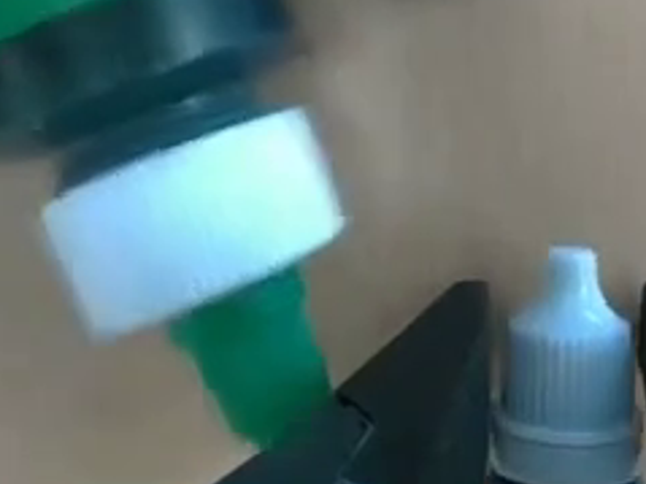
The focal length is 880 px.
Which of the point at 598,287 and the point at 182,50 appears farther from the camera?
the point at 598,287

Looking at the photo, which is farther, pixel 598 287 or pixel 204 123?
pixel 598 287

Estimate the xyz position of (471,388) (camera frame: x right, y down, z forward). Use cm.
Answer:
(1.4, 1.3, 8.1)

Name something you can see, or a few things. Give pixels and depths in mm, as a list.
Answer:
- small white-capped bottle (560, 428): 94 mm

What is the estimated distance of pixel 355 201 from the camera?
0.11 m

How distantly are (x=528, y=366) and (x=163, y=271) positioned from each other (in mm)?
40

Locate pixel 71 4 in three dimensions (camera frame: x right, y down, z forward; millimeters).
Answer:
(-20, -20, 77)

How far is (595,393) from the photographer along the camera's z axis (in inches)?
3.69

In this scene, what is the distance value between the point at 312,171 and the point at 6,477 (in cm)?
6.3

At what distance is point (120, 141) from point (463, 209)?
0.04 m

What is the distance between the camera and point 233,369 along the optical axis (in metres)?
0.09

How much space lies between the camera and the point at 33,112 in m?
0.08

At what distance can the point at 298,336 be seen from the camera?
91mm

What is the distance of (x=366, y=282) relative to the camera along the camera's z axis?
0.11 m

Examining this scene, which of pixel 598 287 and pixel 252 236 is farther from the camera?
pixel 598 287

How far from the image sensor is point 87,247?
8.3cm

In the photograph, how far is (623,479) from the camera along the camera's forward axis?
0.10m
